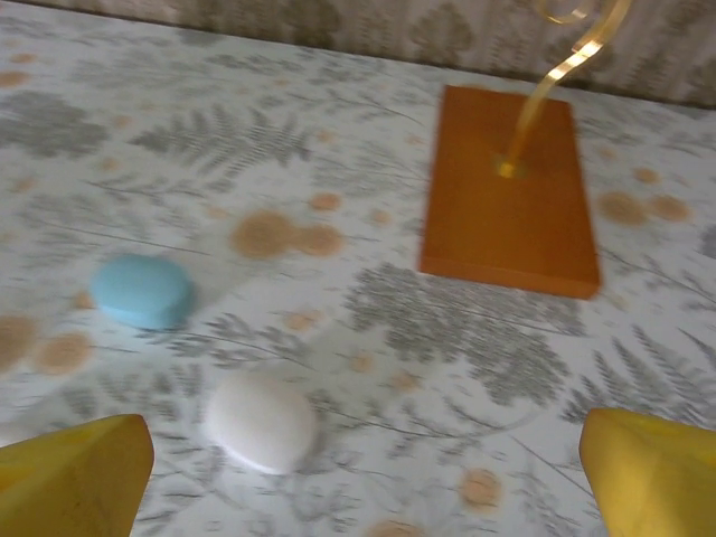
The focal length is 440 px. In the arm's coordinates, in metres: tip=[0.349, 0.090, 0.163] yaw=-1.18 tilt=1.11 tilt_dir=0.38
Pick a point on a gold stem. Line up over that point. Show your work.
Gold stem: pixel (600, 34)
Spot straight below the gripper: (354, 534)
Gap right in the image ≈ 0.142 m
Gap up in the image ≈ 0.234 m
Image right, in the arm's axes = (cos(yaw), sin(yaw)) = (cos(-1.18), sin(-1.18)) = (0.381, -0.925)
Image up, in the arm's axes = (-sin(yaw), cos(yaw)) = (0.925, 0.381)
Move = gap right × image right + gap up × image up = 0.142 × (0.381, -0.925) + 0.234 × (0.925, 0.381) = (0.271, -0.042) m
Target = tip + move = (0.349, 0.090) + (0.271, -0.042) = (0.620, 0.048) m
Distance to move = √(0.271² + (-0.042)²) = 0.274 m
Already lined up (within 0.02 m)? 0.274 ≥ 0.02, so no
